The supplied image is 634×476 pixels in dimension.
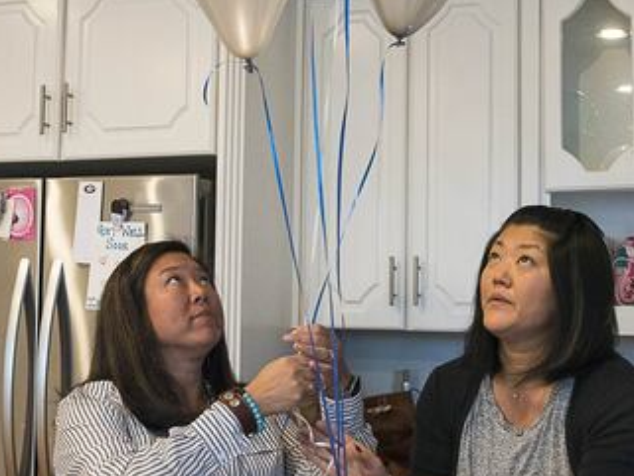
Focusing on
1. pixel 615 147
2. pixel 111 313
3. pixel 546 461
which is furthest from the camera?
pixel 615 147

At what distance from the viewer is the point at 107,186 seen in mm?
2804

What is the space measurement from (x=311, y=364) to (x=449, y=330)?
4.40 ft

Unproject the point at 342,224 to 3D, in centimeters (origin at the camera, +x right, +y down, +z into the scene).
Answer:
(7, -4, 292)

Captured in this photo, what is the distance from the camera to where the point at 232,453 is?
154 centimetres

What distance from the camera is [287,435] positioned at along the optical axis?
6.07 ft

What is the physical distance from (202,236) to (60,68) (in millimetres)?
650

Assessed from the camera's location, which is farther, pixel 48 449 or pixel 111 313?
pixel 48 449

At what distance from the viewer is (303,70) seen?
10.1 feet

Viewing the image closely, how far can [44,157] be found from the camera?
299cm

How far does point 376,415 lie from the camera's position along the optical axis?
2875 millimetres

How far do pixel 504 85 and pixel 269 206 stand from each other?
2.35 ft

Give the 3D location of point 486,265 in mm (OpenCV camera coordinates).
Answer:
(258, 42, 1622)

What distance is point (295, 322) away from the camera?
10.0 feet

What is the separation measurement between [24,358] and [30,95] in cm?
74

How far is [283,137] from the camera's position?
2999mm

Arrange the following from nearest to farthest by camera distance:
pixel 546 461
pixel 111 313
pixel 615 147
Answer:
1. pixel 546 461
2. pixel 111 313
3. pixel 615 147

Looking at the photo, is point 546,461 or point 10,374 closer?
point 546,461

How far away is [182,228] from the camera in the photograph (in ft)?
9.02

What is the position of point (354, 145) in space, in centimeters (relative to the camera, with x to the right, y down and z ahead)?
(11, -26, 299)

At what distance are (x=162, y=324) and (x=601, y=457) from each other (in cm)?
76

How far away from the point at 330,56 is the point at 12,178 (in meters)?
0.95
